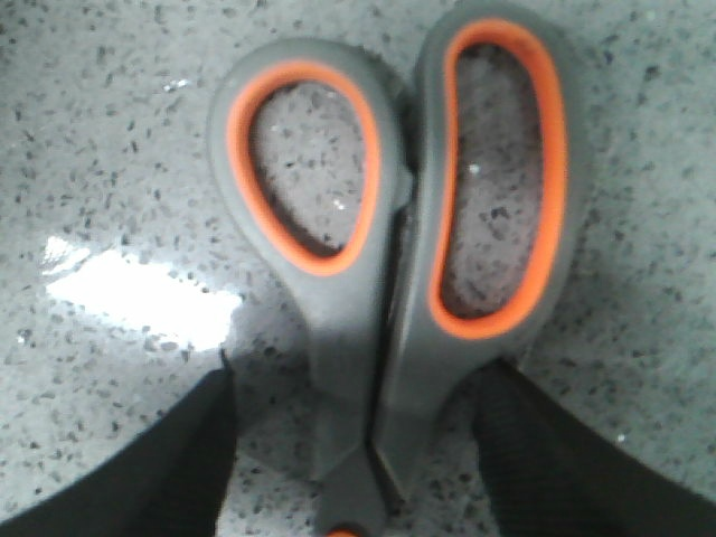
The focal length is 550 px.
Would you say the spot at pixel (92,385) sits under 20cm away from the camera? Return a boolean. Answer: True
Let me know the depth of the spot at pixel (176,88). (in centimetres) Just the number. Answer: 12.1
When you look at this photo, can you tell me which of the two, the spot at pixel (595,498) or the spot at pixel (39,468), is positioned farther away from the camera that took it? Answer: spot at pixel (39,468)
Can you tell how far the spot at pixel (443,151) is from the camera in centimetres? Just the number. Answer: 11.3
From the camera, how far is the spot at pixel (693,320) in centimetres? Just the number. Answer: 12.5
So how far away from us is the spot at pixel (421,85) in this picture in centimetres? Just the number. Answer: 11.4
